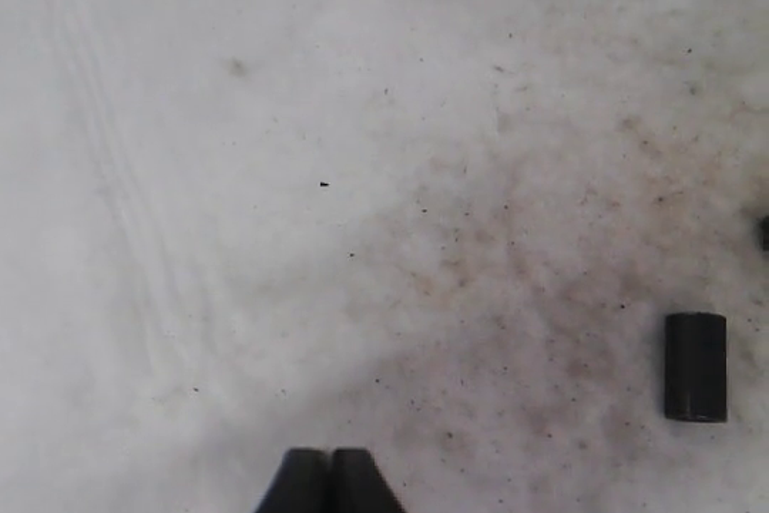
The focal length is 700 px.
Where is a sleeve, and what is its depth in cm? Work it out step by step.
Pixel: (697, 366)
Edge pixels: (695, 312), (695, 421)
Span in pixels = 421 - 312 = 109 px
True span ≈ 3.4 cm
Distance = focal length * true span / span in pixels = 700 * 3.4 / 109 = 21.8 cm
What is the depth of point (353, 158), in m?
0.252
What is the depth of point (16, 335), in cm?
24.2
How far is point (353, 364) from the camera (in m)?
0.239
